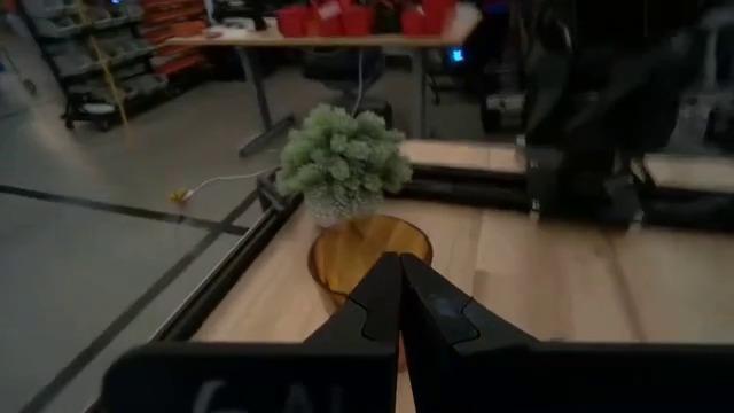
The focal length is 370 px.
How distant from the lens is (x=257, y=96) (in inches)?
112.47

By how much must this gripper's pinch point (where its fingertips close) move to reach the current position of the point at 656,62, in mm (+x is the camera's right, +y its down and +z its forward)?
(160, -107, 108)

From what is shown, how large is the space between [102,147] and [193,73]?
5.299 feet

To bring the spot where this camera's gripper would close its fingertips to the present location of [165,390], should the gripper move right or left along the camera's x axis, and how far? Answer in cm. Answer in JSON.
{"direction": "left", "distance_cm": 3.0}

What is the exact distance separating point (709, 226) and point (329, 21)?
1923 millimetres

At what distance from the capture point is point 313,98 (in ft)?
11.227

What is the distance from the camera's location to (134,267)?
174.1cm

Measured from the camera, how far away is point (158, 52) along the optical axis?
12.851 ft

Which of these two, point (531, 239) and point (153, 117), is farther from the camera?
point (153, 117)

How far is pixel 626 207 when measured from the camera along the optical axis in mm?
425

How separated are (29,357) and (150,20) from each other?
3572 mm

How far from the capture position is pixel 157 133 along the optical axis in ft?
10.448

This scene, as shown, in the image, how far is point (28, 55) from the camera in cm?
342.1

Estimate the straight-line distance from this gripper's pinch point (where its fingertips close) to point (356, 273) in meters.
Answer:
0.172

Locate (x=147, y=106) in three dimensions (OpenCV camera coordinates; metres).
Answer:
(-2.306, -1.083, 3.821)

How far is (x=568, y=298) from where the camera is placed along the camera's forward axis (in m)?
0.354

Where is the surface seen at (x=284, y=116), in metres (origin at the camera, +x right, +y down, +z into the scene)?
(-0.707, -0.785, 3.098)

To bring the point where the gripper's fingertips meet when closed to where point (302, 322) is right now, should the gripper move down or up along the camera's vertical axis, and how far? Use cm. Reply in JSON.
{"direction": "down", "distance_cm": 8.8}

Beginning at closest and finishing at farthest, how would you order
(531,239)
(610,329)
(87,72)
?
(610,329) < (531,239) < (87,72)

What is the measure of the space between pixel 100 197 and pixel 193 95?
2.057 meters

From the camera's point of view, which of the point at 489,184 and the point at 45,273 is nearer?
the point at 489,184

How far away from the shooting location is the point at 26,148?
3.105 m

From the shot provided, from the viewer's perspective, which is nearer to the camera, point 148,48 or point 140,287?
point 140,287

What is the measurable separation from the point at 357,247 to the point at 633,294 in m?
0.274

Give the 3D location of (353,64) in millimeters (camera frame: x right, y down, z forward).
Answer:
(-108, -997, 2538)

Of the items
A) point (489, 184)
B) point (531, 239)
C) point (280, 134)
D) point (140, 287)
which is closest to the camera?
point (531, 239)

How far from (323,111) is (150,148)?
119.09 inches
